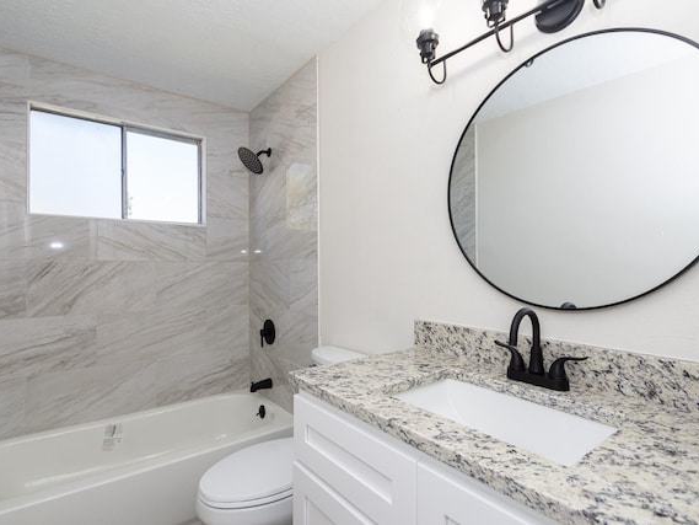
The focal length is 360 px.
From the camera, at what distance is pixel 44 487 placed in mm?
1883

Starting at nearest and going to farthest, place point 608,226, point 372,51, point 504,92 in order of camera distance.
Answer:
point 608,226 → point 504,92 → point 372,51

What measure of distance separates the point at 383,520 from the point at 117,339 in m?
2.12

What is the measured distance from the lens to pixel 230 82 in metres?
2.29

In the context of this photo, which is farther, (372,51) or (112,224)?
(112,224)

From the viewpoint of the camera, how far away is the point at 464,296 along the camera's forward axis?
125cm

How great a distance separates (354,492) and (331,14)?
189 centimetres

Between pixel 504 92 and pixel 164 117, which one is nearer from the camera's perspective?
pixel 504 92

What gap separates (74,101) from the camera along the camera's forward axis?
2109mm

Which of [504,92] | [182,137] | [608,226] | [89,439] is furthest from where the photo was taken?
[182,137]

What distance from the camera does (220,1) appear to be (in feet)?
5.11

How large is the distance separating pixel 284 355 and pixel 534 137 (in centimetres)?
186

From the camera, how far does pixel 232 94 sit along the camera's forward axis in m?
2.44

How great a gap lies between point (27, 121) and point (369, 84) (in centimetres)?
192

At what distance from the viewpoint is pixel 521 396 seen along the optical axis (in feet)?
3.08

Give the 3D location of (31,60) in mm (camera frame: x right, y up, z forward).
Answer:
(-1782, 1127, 1984)

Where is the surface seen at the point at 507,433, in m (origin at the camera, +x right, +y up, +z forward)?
(0.43, -0.46, 0.95)

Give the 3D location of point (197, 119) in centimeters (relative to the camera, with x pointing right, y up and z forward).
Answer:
(-108, 101, 252)

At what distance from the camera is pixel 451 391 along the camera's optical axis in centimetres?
110

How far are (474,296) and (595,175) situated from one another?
1.63ft

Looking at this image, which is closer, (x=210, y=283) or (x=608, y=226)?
(x=608, y=226)

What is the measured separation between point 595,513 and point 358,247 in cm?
135

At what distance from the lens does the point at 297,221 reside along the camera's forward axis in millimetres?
2181
